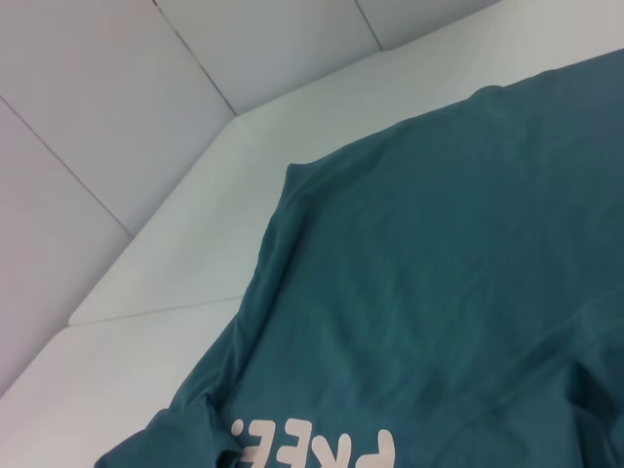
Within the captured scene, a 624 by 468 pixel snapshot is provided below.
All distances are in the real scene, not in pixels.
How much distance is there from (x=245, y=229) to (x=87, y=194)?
38.5 centimetres

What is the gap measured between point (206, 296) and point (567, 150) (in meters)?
0.444

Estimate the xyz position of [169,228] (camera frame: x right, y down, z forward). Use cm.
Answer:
(-25.9, -1.2, 102.6)

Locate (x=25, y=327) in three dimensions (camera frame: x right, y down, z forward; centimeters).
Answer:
(-45.9, 14.4, 93.6)

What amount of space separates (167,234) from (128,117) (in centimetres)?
28.4

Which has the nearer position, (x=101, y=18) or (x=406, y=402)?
(x=406, y=402)

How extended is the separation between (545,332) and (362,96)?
64.4cm

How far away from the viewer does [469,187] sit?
1.875ft

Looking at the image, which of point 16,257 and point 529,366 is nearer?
point 529,366

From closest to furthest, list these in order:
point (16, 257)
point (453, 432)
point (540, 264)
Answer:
point (453, 432)
point (540, 264)
point (16, 257)

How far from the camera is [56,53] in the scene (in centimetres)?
104.5

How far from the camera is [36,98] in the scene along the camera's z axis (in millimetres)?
1006

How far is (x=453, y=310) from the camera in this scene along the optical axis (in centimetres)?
45.6

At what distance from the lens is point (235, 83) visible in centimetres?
126.0

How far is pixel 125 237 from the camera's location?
110.0cm

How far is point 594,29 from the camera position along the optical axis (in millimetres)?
665

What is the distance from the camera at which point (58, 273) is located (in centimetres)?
99.0

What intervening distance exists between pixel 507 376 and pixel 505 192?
0.671 ft

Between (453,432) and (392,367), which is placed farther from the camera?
(392,367)

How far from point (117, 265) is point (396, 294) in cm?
66.3

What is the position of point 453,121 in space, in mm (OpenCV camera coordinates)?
(159, -134, 695)

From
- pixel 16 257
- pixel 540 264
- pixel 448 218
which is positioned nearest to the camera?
pixel 540 264

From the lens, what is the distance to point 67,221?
1017mm
